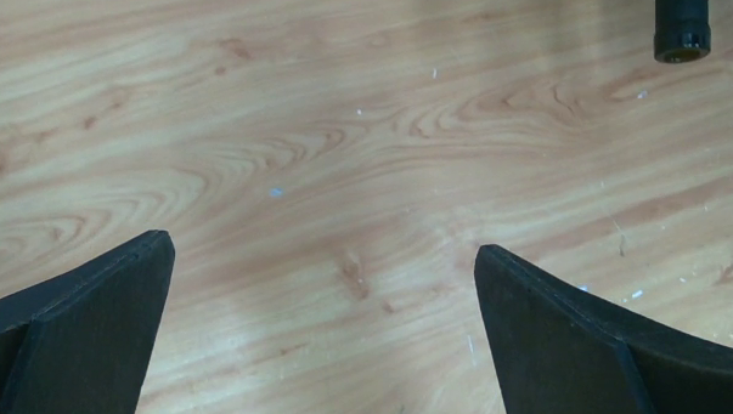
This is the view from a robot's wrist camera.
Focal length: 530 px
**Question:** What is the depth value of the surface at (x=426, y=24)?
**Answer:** Somewhere near 15 inches.

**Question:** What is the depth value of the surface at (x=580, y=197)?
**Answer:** Somewhere near 16 inches.

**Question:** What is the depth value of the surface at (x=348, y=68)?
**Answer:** Somewhere near 15 inches.

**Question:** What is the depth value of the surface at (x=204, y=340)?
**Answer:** Somewhere near 14 inches.

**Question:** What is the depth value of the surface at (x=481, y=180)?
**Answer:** Somewhere near 15 inches.

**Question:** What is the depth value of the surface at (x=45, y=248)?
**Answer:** Somewhere near 13 inches.

